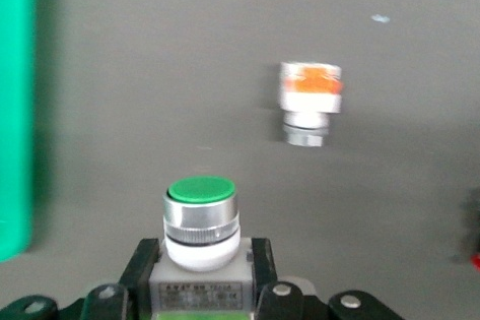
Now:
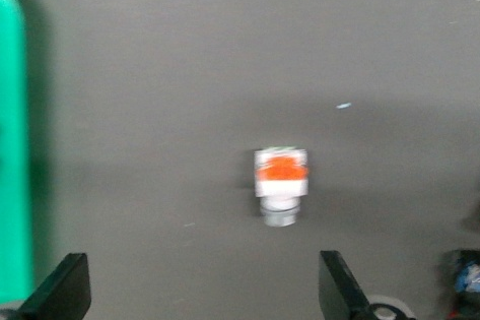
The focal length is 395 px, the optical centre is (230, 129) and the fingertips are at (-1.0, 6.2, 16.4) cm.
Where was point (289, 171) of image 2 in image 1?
[322, 83]
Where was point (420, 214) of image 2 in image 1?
[453, 144]
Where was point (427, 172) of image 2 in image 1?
[464, 97]
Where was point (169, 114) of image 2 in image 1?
[191, 18]
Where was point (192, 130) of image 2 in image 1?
[214, 37]
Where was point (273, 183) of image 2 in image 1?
[303, 96]
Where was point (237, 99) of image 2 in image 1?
[267, 4]
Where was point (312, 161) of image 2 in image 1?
[344, 77]
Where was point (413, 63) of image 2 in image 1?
out of view
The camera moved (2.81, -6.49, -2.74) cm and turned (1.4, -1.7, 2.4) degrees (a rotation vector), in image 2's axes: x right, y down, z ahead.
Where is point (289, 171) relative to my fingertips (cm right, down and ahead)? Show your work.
Match in image 1: (322, 83)
Lens distortion: small
With the camera's turn undone = (322, 83) rotated by (-1.4, 1.7, -2.4) degrees = (332, 88)
Disparity in y = 88 - 171 = -83 px
Pixels from centre = 88 - 129 = -41 px
Depth = (focal length × move down - pixels from centre × move ahead) / disparity = (395 × (-6.49) - (-41) × (-2.74)) / (-83) = (-2563.55 - 112.34) / (-83) = -2675.89 / (-83) = 32.2 cm
Right of the camera = (x - centre x) × depth / focal length = (289 - 230) × 32.2 / 395 = 4.8 cm
Down from the camera = (y - centre y) × depth / focal length = (171 - 129) × 32.2 / 395 = 3.4 cm
Offset = (right, down, depth) - fingertips = (4.8, 3.4, 32.2) - (-1.0, 6.2, 16.4) = (5.8, -2.8, 15.8) cm
Between the fingers? no
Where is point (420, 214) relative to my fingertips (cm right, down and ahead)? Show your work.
Match in image 1: (453, 144)
Lens distortion: small
With the camera's turn undone = (453, 144) rotated by (-1.4, 1.7, -2.4) degrees = (470, 144)
Disparity in y = 144 - 214 = -70 px
Pixels from centre = 144 - 129 = 15 px
Depth = (focal length × move down - pixels from centre × move ahead) / disparity = (395 × (-6.49) - 15 × (-2.74)) / (-70) = (-2563.55 - (-41.1)) / (-70) = -2522.45 / (-70) = 36.0 cm
Right of the camera ≈ 17.5 cm
Down from the camera ≈ 7.9 cm
Offset = (right, down, depth) - fingertips = (17.5, 7.9, 36.0) - (-1.0, 6.2, 16.4) = (18.5, 1.7, 19.6) cm
Between the fingers? no
